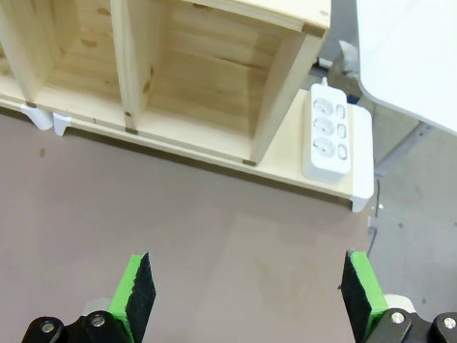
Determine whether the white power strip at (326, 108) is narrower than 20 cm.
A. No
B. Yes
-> B
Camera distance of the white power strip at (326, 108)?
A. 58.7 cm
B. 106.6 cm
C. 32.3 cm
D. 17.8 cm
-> A
